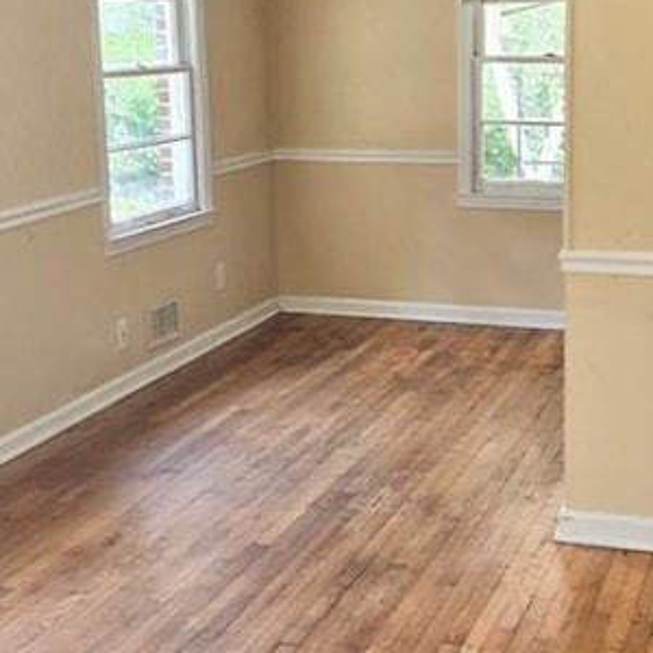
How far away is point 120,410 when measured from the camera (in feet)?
16.4

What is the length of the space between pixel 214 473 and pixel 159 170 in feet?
5.83

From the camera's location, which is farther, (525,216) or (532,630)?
(525,216)

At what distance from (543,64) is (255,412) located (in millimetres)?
2298

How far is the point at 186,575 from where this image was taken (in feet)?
11.5

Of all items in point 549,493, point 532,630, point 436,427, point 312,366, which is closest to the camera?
point 532,630

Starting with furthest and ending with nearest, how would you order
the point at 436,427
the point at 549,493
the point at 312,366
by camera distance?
the point at 312,366
the point at 436,427
the point at 549,493

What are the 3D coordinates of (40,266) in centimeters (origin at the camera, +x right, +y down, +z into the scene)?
(-107, -23, 460)

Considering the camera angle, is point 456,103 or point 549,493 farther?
point 456,103

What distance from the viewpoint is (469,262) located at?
6165 millimetres

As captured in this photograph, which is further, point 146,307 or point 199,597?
point 146,307

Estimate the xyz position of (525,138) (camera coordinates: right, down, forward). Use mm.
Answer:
(1009, -955, 5917)

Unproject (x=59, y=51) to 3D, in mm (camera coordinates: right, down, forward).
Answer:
(-1005, -1048, 4580)

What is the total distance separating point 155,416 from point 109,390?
0.95 feet

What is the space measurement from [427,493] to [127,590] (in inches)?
42.8

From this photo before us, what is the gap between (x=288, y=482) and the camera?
418cm

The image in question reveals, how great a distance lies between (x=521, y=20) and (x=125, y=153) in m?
2.06

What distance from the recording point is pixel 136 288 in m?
5.23

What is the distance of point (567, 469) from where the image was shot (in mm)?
3551

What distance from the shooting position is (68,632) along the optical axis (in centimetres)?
319

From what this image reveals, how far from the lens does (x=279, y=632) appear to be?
3.14 m

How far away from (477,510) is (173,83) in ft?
8.77

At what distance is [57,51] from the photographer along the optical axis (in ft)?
15.0
